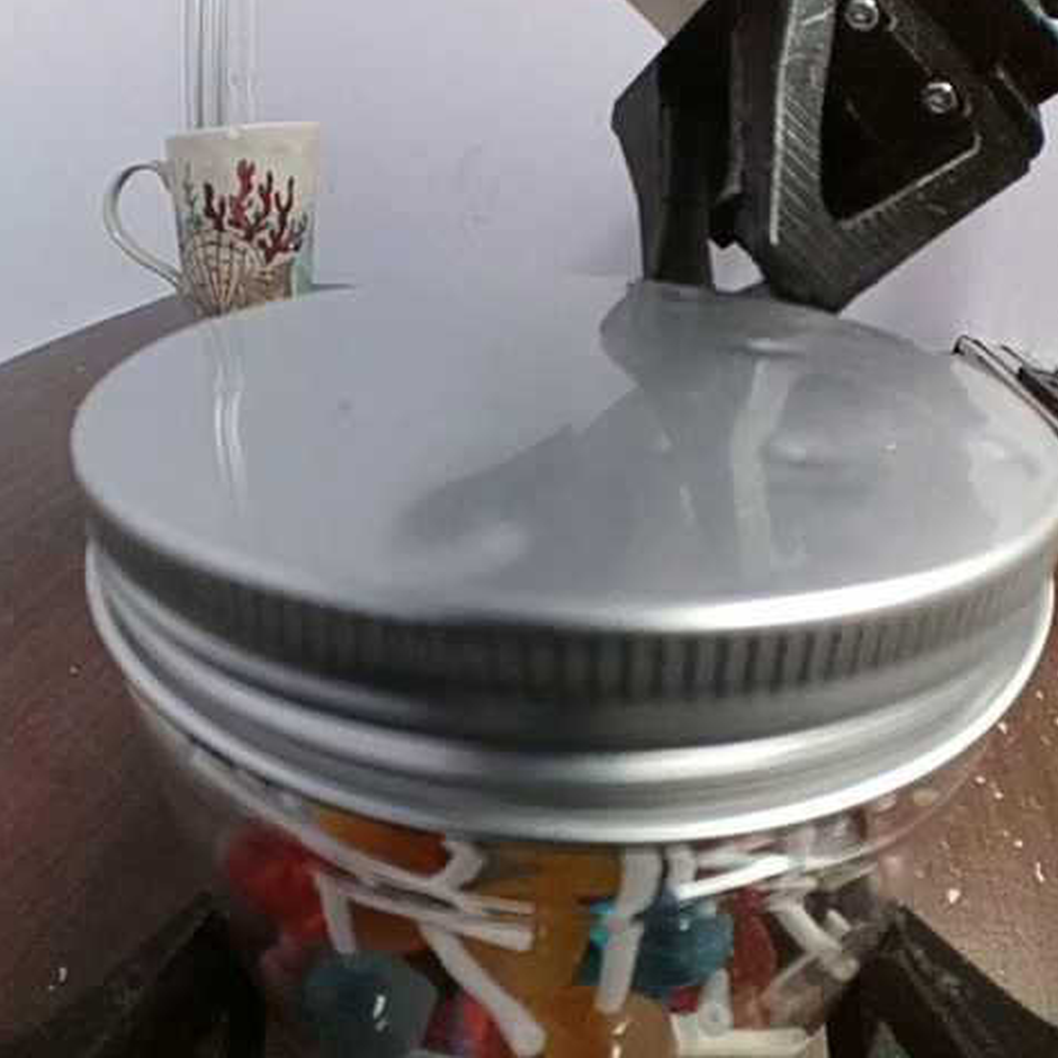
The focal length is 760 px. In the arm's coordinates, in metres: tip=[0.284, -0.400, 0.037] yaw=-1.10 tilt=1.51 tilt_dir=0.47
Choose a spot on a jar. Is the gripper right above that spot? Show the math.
Jar: at (566, 629)
Where the gripper would land: (539, 1024)
Offset right in the image ≈ -0.001 m
Offset up in the image ≈ -0.023 m, ignoring height (the point only appears above the landing spot because of the viewpoint)
Image right, in the arm's axes = (cos(yaw), sin(yaw)) = (cos(-1.10), sin(-1.10)) = (0.454, -0.891)
Image up, in the arm's axes = (-sin(yaw), cos(yaw)) = (0.891, 0.454)
Move = offset right × image right + offset up × image up = -0.001 × (0.454, -0.891) + (-0.023) × (0.891, 0.454) = (-0.021, -0.010) m
Target = tip + move = (0.284, -0.400) + (-0.021, -0.010) = (0.263, -0.410) m
Length of the move = √((-0.021)² + (-0.010)²) = 0.023 m
Lined up (within 0.02 m)? 0.023 ≥ 0.02, so no
